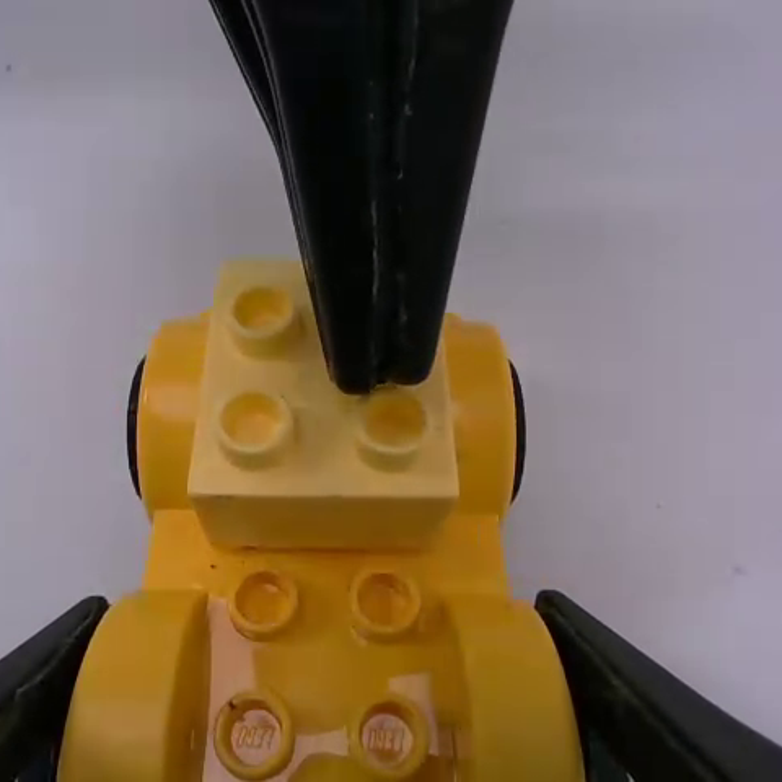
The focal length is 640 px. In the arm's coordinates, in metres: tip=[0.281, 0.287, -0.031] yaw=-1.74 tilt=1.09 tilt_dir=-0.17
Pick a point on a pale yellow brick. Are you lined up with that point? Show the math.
Pale yellow brick: at (321, 484)
Spot straight below the gripper: (324, 632)
Error right in the image ≈ -0.001 m
Error up in the image ≈ 0.010 m
Image right, in the arm's axes = (cos(yaw), sin(yaw)) = (cos(-1.74), sin(-1.74)) = (-0.168, -0.986)
Image up, in the arm's axes = (-sin(yaw), cos(yaw)) = (0.986, -0.168)
Move = error right × image right + error up × image up = -0.001 × (-0.168, -0.986) + 0.010 × (0.986, -0.168) = (0.010, -0.001) m
Target = tip + move = (0.281, 0.287) + (0.010, -0.001) = (0.291, 0.286) m
Length of the move = √(0.010² + (-0.001)²) = 0.010 m
Lined up (within 0.02 m)? 0.010 < 0.02, so yes
